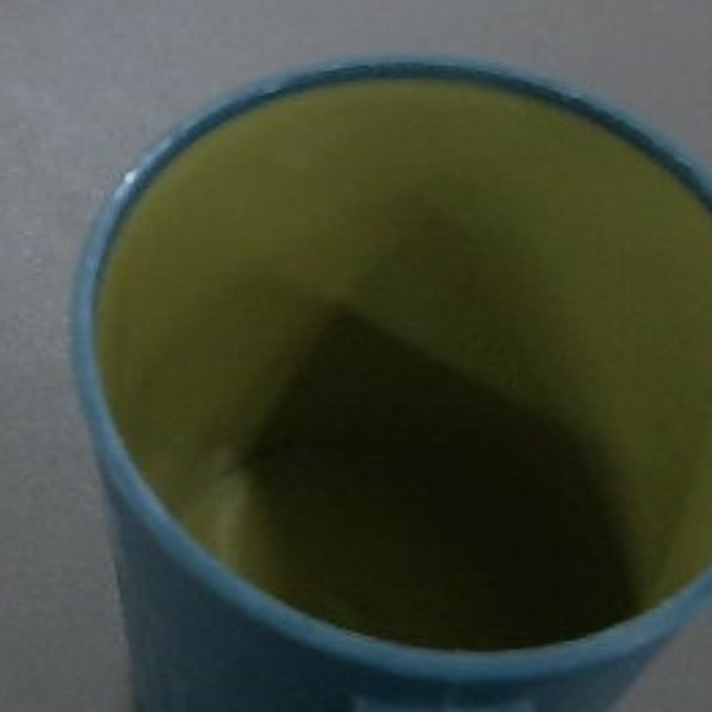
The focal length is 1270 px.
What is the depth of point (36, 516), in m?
0.231
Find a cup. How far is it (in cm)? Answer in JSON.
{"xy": [440, 350], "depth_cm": 20.5}
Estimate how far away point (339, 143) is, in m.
0.173
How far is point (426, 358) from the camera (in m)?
0.208
